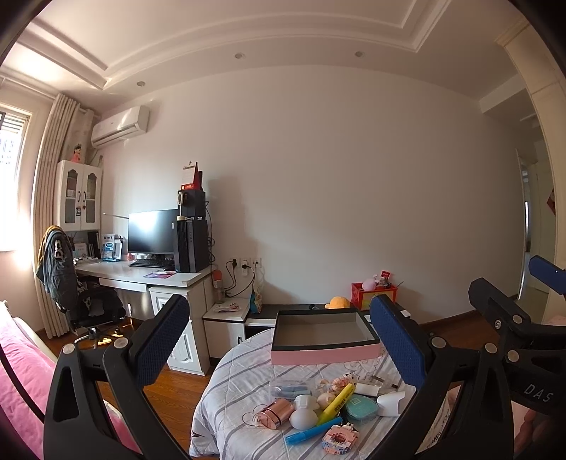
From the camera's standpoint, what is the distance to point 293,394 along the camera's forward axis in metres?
0.329

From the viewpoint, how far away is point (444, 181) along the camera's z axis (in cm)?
160.4

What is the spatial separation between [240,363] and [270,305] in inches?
48.43

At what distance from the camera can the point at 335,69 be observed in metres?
1.640

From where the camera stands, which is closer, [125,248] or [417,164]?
[417,164]

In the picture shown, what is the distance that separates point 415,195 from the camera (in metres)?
1.631

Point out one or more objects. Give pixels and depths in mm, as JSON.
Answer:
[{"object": "table", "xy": [226, 396], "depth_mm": 347}, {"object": "box", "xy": [324, 336], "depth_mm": 608}]

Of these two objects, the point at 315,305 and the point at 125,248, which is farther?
the point at 125,248

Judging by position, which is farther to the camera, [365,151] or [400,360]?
[365,151]

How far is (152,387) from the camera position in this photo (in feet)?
3.277

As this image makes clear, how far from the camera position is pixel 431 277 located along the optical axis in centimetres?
162.9

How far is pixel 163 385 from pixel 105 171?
7.362 feet

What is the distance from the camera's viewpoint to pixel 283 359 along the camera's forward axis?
18.82 inches

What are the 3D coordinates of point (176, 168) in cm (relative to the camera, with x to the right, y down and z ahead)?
(-91.8, -57.6, 175.7)

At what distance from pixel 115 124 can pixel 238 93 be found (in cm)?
136.1

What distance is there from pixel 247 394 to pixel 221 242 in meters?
1.446

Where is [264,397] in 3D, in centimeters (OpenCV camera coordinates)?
(-2.9, 33.6, 35.0)

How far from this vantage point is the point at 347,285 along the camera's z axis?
167.7 centimetres
